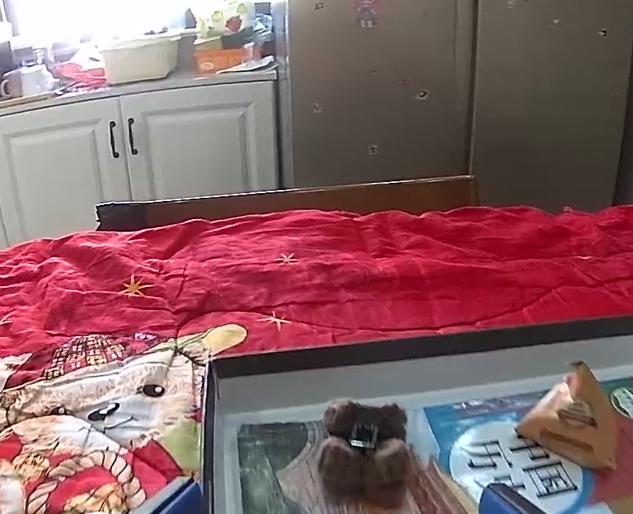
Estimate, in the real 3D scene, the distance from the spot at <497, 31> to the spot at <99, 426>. 131.4 cm
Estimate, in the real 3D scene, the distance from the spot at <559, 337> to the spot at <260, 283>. 23.9 cm
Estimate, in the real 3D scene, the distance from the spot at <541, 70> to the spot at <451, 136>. 29.7 cm
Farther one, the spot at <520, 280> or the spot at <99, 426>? the spot at <520, 280>
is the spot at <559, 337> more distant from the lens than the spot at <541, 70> no
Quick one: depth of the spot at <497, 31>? 131.6 cm
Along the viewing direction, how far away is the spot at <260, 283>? 47.7 cm
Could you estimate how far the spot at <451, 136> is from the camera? 140.8 cm
